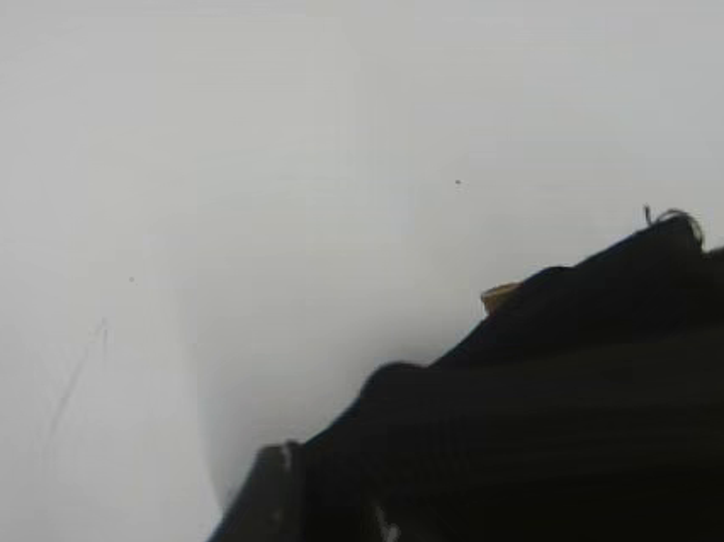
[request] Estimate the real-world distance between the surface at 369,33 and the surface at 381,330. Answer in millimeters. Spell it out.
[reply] Two hundred thirteen millimetres
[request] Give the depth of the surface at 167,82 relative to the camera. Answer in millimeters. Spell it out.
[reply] Four hundred eighteen millimetres
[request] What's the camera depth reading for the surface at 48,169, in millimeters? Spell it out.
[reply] Three hundred sixty-one millimetres
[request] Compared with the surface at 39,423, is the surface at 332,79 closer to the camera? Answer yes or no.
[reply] No
